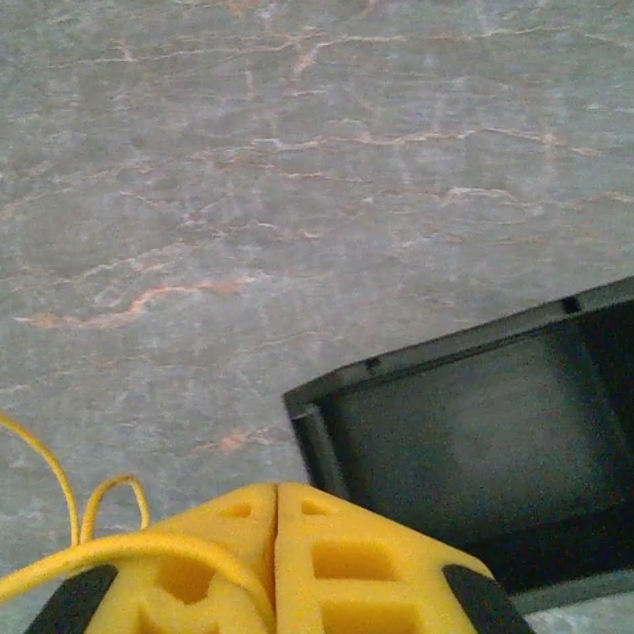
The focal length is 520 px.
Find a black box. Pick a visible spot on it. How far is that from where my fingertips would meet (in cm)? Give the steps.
Where the fingertips would meet: at (281, 507), depth ~ 9.3 cm
Black box: at (528, 437), depth ~ 28.9 cm
Ahead = object depth - fingertip depth = 28.9 - 9.3 = 19.6 cm
Right of the fingertips ~ 14.0 cm
Down from the fingertips ~ 3.5 cm
Distance = sqrt(ahead**2 + right**2 + down**2) = sqrt(19.6**2 + 14.0**2 + 3.5**2) = 24.3 cm
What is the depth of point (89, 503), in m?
0.34
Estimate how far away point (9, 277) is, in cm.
38.4
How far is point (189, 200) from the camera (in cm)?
35.9
